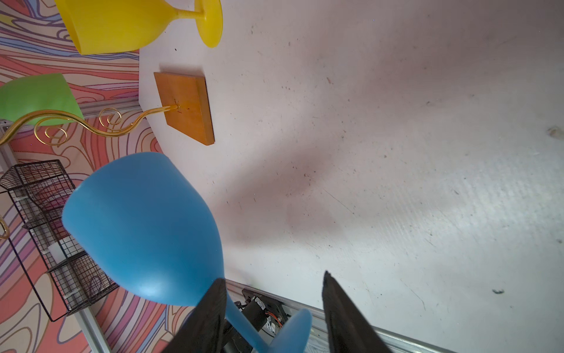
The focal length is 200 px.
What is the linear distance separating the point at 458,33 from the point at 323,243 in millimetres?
244

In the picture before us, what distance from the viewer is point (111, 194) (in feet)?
0.423

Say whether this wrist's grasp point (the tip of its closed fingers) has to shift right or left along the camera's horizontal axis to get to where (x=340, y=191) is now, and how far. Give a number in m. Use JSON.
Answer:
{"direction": "right", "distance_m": 0.085}

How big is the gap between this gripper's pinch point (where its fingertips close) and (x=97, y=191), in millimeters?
124

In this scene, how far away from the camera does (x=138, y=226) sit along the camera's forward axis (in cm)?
12.7

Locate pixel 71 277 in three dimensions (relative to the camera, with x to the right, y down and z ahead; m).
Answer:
(-0.564, 0.270, 0.557)

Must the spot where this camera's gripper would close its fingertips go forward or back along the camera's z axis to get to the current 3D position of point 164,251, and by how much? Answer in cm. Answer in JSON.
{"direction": "forward", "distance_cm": 3.2}

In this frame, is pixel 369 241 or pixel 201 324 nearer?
pixel 201 324

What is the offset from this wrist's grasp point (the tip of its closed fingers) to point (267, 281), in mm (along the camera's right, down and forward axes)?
(-7, 190, 383)

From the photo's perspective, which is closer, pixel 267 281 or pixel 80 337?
pixel 267 281

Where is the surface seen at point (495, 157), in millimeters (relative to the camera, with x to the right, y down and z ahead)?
(154, -12, 135)

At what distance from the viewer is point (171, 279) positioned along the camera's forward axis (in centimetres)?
12.7

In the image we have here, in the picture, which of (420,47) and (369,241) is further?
(369,241)

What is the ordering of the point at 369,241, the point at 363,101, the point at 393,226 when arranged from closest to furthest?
the point at 363,101 < the point at 393,226 < the point at 369,241

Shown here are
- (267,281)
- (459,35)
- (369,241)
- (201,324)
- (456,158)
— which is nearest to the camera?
(201,324)

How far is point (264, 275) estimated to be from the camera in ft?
1.565

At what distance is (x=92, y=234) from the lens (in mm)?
128

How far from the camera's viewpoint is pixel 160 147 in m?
0.797

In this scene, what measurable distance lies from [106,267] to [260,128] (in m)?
0.229

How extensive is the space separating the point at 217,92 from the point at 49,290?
2.311 ft

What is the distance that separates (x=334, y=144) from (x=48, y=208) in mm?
815

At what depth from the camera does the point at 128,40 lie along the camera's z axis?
224 millimetres

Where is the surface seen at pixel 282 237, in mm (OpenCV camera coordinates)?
(21, 106, 363)

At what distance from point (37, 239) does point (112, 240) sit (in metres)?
0.690

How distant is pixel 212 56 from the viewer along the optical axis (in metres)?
0.321

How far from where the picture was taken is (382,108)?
17.4 centimetres
